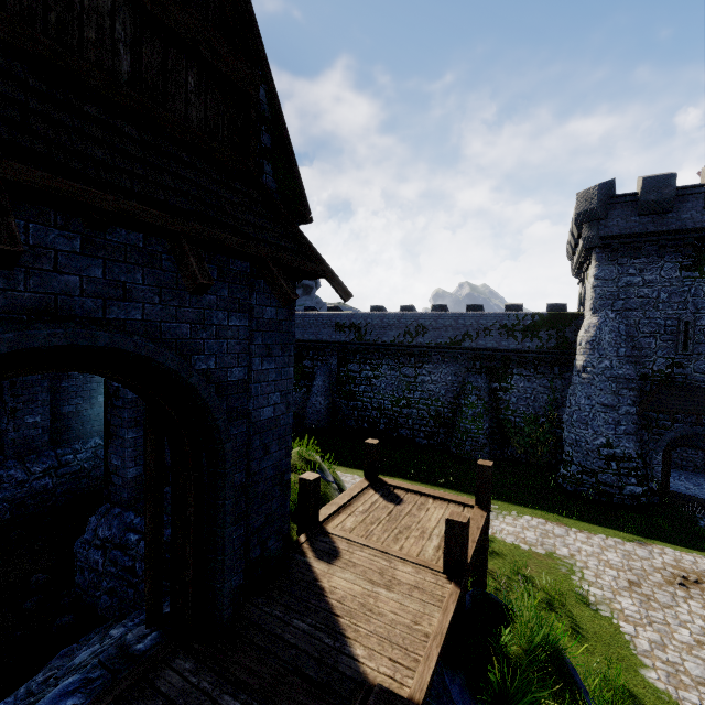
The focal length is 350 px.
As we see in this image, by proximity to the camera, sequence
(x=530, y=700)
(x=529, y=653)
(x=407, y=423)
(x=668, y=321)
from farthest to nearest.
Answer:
(x=407, y=423), (x=668, y=321), (x=529, y=653), (x=530, y=700)

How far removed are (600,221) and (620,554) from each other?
16266 mm

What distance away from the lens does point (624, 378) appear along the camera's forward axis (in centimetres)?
1895

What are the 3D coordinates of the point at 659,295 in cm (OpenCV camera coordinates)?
(1611, -298, 1852)

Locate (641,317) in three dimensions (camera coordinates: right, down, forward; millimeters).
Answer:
(15483, -1858, 18875)

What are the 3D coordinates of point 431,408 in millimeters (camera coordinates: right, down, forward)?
(6183, 4367, 27672)

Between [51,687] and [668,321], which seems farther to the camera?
[668,321]

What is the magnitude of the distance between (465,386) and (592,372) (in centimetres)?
813

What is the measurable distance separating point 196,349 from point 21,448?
8.82 m

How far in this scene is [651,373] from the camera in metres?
18.7

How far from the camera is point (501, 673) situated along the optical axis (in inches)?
197

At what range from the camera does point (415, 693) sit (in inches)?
151

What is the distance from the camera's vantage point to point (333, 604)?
5.12m

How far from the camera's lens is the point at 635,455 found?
61.3ft

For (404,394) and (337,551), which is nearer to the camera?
(337,551)

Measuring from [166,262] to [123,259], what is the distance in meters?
0.45

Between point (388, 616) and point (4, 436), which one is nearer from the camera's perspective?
point (388, 616)

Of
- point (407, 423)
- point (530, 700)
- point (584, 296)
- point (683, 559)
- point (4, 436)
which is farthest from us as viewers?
point (407, 423)

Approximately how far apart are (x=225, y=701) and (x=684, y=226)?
24783 mm

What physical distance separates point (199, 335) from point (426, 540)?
5.94 meters

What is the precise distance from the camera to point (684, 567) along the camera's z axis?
12.8 meters

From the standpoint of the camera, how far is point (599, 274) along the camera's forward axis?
64.7 ft

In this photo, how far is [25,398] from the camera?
924 cm
